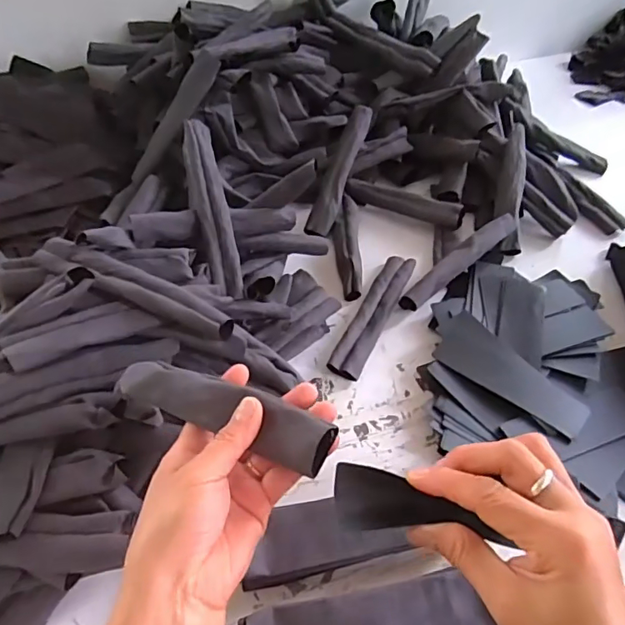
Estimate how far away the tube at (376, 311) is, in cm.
56.9
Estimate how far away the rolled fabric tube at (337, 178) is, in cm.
67.8
